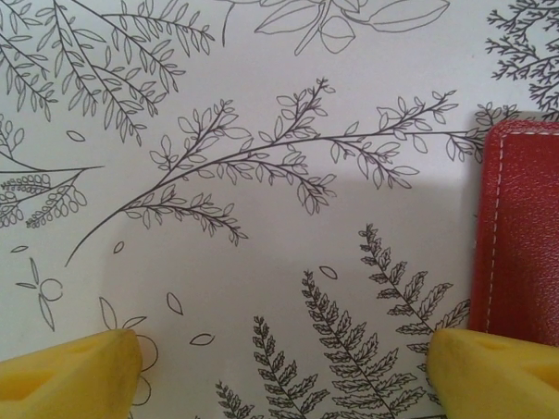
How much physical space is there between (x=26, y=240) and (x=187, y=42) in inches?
2.87

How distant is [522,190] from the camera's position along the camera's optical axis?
8.5cm

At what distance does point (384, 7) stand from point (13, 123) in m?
0.109

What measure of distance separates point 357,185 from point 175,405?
0.256 ft

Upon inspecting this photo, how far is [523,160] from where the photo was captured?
0.280 ft

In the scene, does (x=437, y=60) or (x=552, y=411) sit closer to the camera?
(x=552, y=411)

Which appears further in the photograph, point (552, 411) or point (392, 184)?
point (392, 184)

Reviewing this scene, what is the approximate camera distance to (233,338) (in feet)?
0.319

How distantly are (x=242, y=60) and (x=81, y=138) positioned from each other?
1.99 inches

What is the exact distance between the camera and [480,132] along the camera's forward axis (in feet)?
0.296

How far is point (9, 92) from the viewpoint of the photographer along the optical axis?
0.345ft

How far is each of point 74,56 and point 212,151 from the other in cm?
4.9

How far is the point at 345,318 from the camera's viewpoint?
3.69 inches

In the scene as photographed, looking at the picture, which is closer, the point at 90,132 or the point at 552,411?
the point at 552,411

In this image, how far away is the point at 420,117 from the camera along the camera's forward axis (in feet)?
0.302

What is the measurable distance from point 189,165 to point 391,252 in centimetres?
5.9

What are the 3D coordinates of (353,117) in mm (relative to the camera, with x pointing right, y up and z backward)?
(19, 24, -94)

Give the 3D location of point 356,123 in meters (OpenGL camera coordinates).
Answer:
(0.020, 0.022, -0.094)

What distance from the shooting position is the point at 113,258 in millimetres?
101

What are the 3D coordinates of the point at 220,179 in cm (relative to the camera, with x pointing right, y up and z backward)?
(-1.6, 0.8, -9.8)

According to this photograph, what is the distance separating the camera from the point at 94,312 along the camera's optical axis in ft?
0.334
